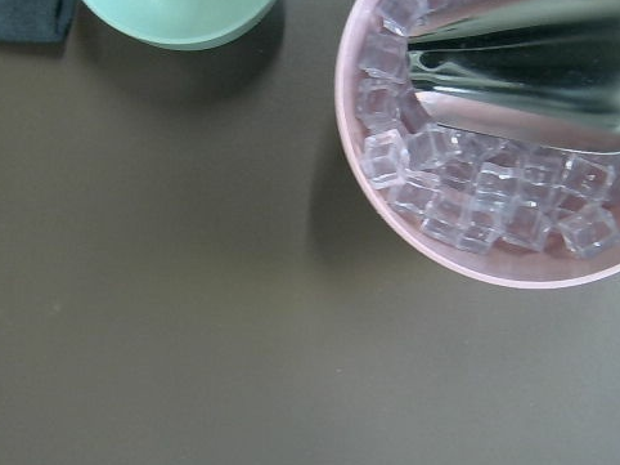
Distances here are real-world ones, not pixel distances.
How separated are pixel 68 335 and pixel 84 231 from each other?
0.067 metres

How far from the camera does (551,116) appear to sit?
285mm

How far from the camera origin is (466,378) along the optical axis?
1.230 ft

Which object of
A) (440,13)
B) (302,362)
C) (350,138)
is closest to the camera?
(350,138)

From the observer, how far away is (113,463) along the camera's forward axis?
379 mm

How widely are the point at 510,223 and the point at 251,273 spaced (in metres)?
0.162

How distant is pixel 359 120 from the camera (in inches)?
12.47

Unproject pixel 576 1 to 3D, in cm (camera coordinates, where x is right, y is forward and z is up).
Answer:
(12.5, 27.5, 10.8)

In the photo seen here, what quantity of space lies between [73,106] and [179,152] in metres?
0.075

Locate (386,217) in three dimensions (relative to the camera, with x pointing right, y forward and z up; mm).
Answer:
(37, 287, 7)

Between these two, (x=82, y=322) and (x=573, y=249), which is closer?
(x=573, y=249)

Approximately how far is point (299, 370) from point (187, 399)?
7.3 cm

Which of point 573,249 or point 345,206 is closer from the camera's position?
point 573,249

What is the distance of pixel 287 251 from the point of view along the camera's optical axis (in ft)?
1.258

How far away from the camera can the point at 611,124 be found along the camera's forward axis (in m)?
0.278

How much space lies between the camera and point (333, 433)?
0.376 metres

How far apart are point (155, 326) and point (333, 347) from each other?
115mm

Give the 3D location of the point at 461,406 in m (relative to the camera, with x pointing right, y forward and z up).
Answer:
(0.096, 0.374, -0.111)

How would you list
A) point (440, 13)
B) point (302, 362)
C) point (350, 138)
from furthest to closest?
1. point (302, 362)
2. point (440, 13)
3. point (350, 138)

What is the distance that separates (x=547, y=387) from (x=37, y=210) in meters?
0.345

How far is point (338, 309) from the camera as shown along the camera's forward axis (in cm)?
38.0

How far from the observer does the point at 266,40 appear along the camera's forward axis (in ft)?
1.285

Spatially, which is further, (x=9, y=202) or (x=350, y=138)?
(x=9, y=202)
